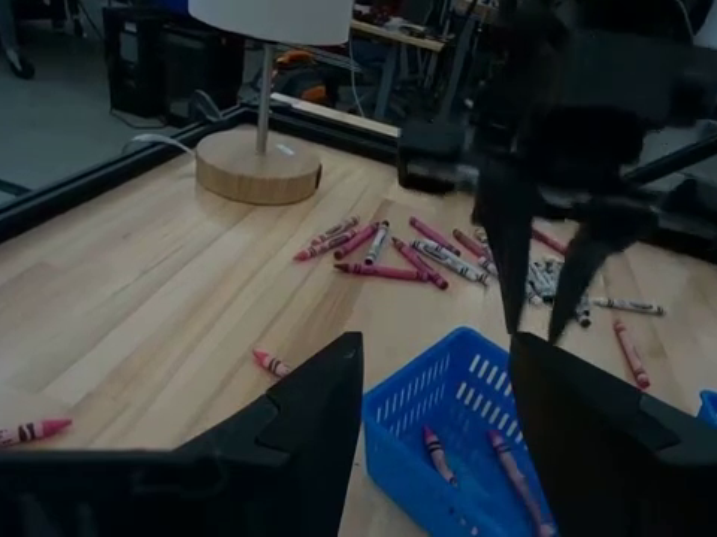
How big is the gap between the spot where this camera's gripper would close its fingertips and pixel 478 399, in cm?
23.6

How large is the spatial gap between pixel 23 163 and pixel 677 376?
2602 mm

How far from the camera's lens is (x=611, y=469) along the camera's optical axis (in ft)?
0.209

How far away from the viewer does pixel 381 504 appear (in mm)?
270

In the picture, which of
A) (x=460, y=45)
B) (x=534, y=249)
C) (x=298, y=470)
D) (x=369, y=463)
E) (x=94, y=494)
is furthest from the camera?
(x=460, y=45)

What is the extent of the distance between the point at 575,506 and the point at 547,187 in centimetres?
20.2

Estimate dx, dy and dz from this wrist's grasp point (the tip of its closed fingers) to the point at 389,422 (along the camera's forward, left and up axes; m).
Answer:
(0.177, 0.001, -0.071)

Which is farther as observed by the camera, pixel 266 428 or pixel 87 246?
pixel 87 246

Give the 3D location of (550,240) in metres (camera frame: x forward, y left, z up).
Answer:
(0.589, -0.241, 0.035)

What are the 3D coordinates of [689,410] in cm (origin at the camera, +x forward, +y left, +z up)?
(37.8, -27.6, -11.9)

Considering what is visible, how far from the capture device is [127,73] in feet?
9.296

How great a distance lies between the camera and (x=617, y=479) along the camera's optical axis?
0.204ft

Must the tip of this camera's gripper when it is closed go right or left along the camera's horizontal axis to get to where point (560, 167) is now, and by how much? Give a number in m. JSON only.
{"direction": "right", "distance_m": 0.083}

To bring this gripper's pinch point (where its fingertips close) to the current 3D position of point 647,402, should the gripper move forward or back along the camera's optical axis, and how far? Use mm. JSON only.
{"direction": "back", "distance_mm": 40}

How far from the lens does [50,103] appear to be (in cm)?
286.5

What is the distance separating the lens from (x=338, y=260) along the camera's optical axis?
1.557 ft

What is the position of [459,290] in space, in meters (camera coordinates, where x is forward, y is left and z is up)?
(0.469, -0.099, -0.021)

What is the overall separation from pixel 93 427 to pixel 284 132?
1.774 ft

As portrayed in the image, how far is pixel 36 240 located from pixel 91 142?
2.458m

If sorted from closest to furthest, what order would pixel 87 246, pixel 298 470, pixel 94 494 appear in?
pixel 94 494 → pixel 298 470 → pixel 87 246

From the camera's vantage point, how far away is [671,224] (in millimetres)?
248

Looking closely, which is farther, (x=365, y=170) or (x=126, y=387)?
(x=365, y=170)

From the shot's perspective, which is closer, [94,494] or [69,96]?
[94,494]

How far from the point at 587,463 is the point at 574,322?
0.427 m

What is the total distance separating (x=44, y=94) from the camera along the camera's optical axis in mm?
2949

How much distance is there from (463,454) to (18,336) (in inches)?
11.70

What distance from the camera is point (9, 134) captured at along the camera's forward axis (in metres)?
2.459
